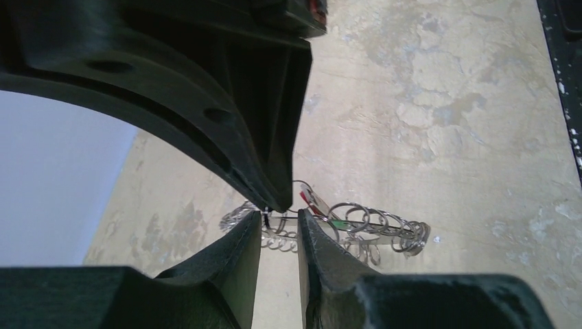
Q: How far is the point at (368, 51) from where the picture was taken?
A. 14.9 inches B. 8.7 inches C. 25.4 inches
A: A. 14.9 inches
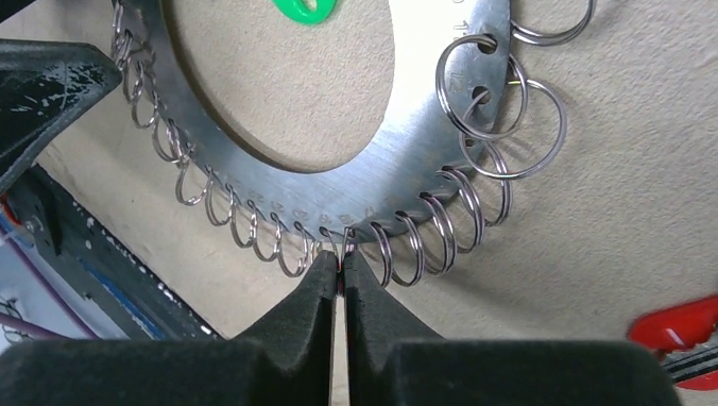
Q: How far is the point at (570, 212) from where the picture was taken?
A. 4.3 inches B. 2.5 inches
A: A. 4.3 inches
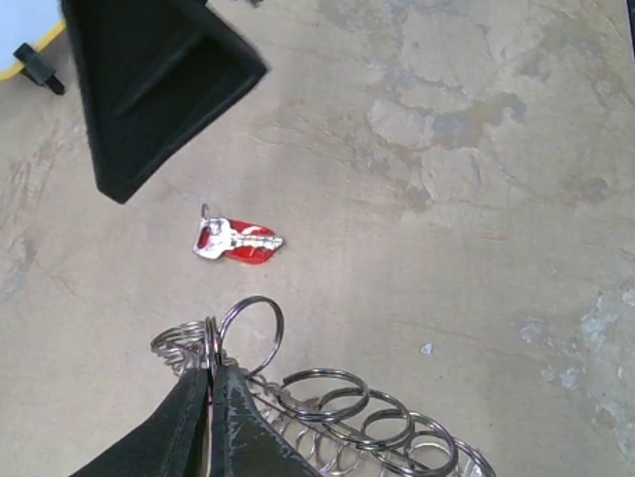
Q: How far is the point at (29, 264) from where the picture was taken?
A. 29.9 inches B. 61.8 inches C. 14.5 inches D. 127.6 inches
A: C. 14.5 inches
